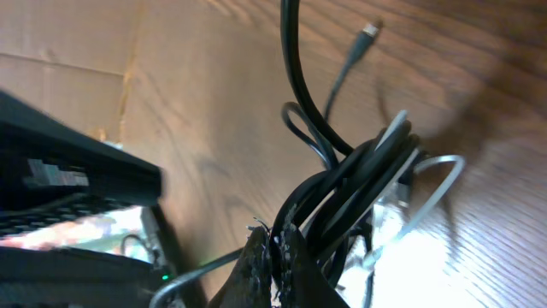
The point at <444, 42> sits 7.0 inches from the camera.
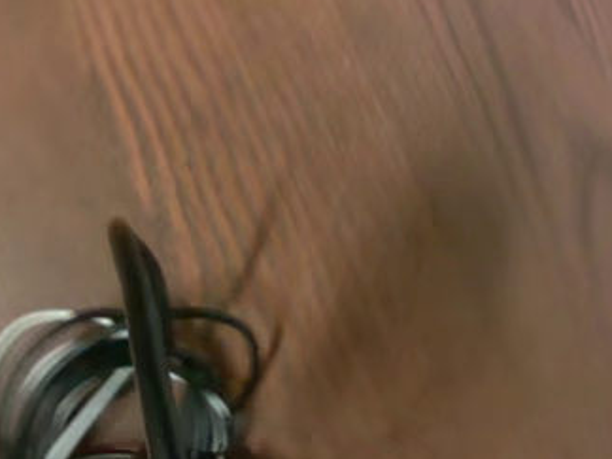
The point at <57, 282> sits 10.9 inches from the camera.
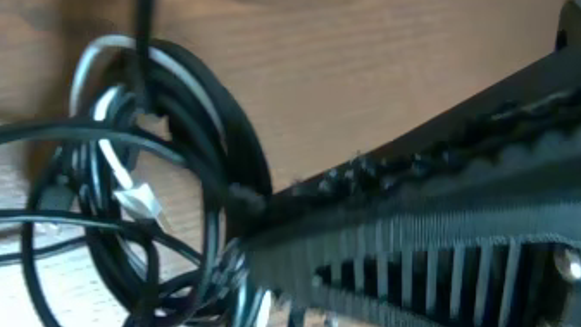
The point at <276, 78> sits 11.0 inches from the camera.
